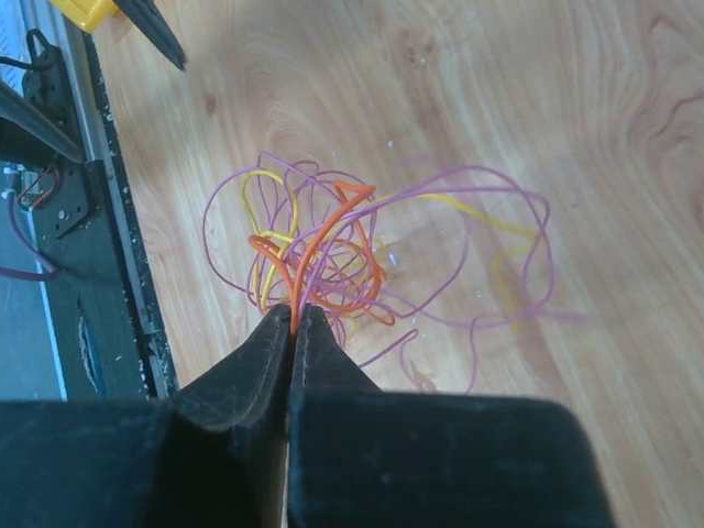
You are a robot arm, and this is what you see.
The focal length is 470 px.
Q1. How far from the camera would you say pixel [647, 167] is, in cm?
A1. 23 cm.

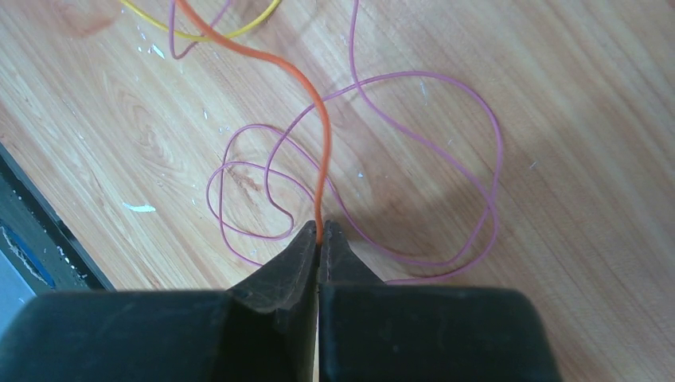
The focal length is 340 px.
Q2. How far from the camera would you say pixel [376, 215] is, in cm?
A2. 14 cm.

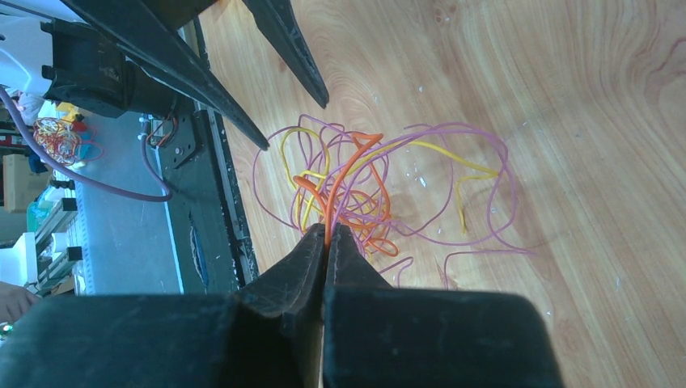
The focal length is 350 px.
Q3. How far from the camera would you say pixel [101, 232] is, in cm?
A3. 66 cm.

